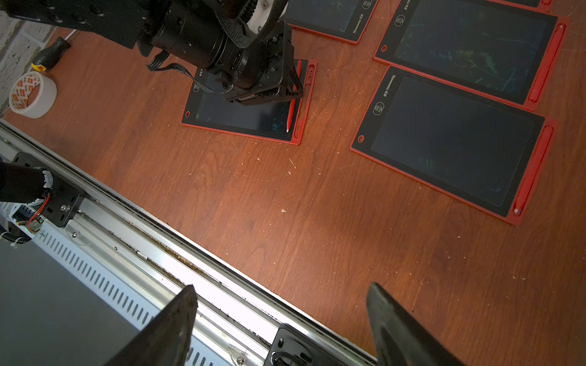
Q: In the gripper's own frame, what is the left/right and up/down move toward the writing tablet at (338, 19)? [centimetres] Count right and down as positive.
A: +8.5, -16.0
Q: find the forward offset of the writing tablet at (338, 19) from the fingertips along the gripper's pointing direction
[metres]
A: 0.357
